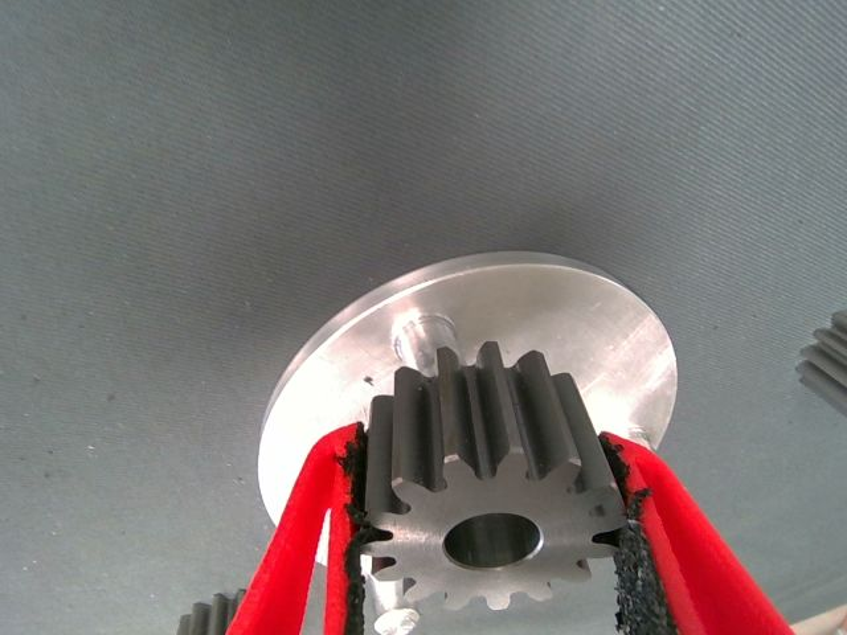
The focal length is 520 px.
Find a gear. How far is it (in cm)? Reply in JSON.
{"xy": [492, 492], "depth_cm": 7.5}
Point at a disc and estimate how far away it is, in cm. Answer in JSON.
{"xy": [553, 304], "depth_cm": 13.3}
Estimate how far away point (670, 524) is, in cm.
7.0
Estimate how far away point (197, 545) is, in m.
0.16
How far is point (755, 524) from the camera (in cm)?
25.0
